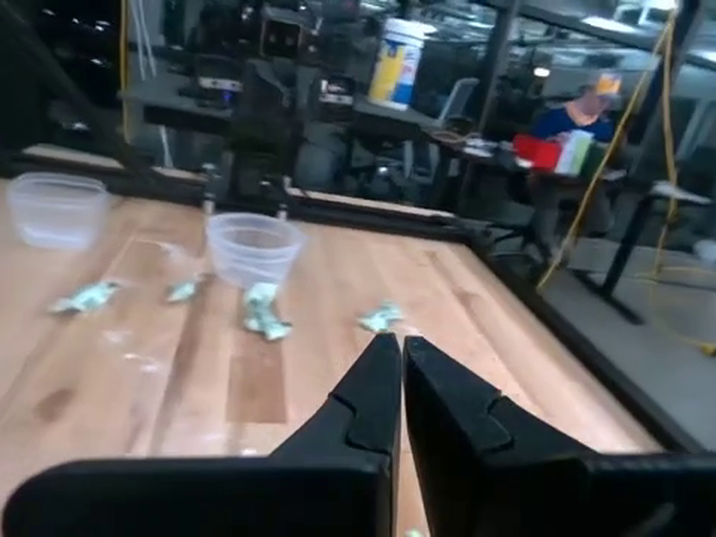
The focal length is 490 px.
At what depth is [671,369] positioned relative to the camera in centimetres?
231.8

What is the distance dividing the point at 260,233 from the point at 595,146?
2.268 meters

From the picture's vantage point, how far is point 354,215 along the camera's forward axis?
77.0 cm

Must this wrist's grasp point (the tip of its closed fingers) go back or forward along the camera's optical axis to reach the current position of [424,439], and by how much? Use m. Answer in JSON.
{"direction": "back", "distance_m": 0.027}

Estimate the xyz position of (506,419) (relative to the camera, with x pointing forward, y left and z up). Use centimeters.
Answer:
(6.6, -2.0, -2.1)

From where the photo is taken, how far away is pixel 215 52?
1.771ft

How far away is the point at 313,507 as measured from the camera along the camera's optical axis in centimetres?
3.6

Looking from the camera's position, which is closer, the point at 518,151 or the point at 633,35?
the point at 518,151

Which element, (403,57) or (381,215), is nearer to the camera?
(381,215)

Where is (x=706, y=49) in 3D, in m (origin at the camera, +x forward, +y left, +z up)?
(3.580, -2.601, 1.634)

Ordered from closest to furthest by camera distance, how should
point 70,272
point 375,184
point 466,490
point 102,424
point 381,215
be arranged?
point 466,490
point 102,424
point 70,272
point 381,215
point 375,184

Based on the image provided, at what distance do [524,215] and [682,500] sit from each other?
3.490m

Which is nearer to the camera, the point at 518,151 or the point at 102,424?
the point at 102,424

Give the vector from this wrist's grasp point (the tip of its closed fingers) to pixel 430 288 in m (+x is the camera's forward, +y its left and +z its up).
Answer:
(0.485, -0.077, -0.006)

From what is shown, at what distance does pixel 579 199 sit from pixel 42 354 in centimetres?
279.3

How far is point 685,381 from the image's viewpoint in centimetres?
223.8

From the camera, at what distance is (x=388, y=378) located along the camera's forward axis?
3.19 inches

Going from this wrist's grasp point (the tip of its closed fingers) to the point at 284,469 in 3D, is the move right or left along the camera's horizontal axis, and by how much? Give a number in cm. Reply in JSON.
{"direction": "left", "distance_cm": 1.6}

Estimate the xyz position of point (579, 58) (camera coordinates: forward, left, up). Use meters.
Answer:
(3.295, -1.516, 1.436)

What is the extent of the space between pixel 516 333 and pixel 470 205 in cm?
288.6

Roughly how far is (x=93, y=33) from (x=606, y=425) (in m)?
3.381

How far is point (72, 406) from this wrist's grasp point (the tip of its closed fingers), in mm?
287

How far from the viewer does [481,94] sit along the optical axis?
10.738 ft

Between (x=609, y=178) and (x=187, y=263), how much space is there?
2.519 m

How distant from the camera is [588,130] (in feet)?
7.862

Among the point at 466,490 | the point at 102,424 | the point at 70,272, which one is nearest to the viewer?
the point at 466,490

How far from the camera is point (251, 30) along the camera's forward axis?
0.567m
